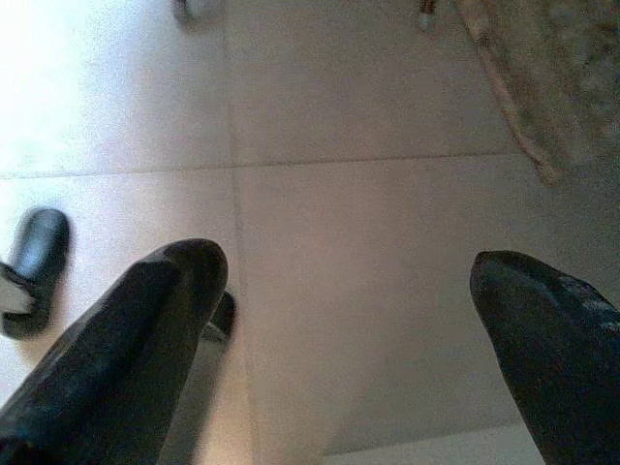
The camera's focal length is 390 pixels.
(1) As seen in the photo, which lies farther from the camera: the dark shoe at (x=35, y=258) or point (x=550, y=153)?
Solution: point (x=550, y=153)
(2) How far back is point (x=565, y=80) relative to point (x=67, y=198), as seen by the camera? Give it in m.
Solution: 0.216
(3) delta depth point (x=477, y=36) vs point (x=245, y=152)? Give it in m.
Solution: 0.125
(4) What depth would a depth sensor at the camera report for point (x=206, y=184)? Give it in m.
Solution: 0.619
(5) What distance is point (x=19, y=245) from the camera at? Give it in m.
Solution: 0.570
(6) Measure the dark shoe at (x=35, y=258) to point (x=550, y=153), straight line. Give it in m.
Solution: 0.952
